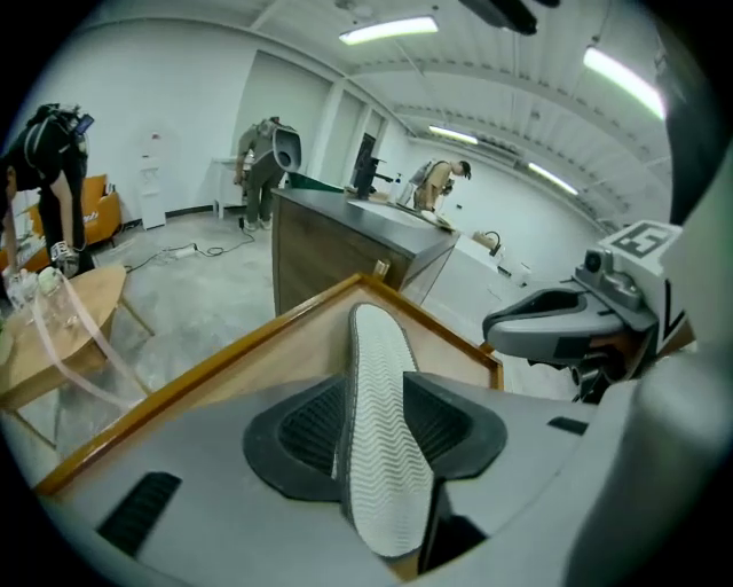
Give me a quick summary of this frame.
A wrist or gripper camera view shows a shoe held sole-up between dark gripper pads above a wood-rimmed surface, with people working in a white-walled room behind.
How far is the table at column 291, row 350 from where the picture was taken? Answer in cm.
The camera is 17.4 cm from the table at column 291, row 350.
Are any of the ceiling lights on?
Yes, they're on.
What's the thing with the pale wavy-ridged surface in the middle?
It's a shoe, seen from its sole.
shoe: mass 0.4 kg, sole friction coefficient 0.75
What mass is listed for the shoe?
0.4 kg
